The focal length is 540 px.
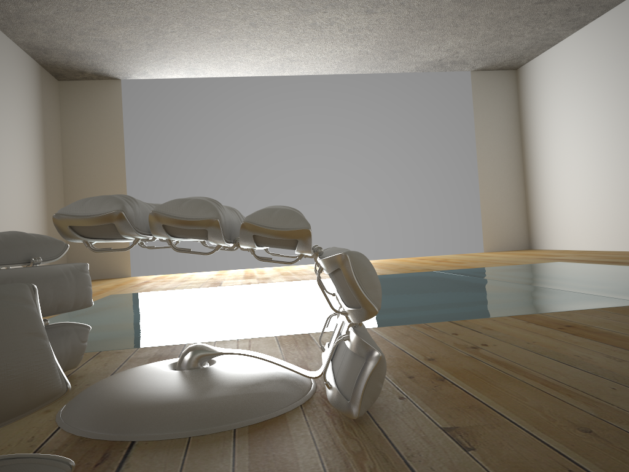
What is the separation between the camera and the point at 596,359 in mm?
1289

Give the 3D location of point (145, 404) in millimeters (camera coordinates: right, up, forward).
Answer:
(-311, -341, 1005)

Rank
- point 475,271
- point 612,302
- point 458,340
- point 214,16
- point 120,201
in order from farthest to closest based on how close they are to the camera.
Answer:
point 214,16 → point 475,271 → point 612,302 → point 458,340 → point 120,201

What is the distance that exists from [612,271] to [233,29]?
3996mm

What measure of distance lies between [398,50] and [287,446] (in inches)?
238

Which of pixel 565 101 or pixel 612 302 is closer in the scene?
pixel 612 302

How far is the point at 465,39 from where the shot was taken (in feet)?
20.0

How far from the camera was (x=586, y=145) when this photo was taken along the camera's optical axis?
238 inches

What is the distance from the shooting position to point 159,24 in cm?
517

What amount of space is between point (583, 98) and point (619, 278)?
3.70m

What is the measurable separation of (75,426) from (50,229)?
568 centimetres

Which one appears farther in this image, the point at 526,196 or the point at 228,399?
the point at 526,196

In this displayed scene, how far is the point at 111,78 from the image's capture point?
672 centimetres

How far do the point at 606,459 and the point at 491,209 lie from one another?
6867mm

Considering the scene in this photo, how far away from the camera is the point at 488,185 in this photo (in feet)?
24.0

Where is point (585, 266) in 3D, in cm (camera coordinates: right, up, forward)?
(197, -34, 397)

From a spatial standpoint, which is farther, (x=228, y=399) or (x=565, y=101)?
(x=565, y=101)

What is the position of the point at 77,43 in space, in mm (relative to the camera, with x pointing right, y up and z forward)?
(-2409, 1782, 5525)

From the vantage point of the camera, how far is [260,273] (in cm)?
564

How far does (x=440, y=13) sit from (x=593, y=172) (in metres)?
2.43

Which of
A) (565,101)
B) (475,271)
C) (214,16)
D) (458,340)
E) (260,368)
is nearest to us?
(260,368)

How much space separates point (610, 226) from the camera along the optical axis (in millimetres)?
5705

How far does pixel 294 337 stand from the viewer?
1837 mm
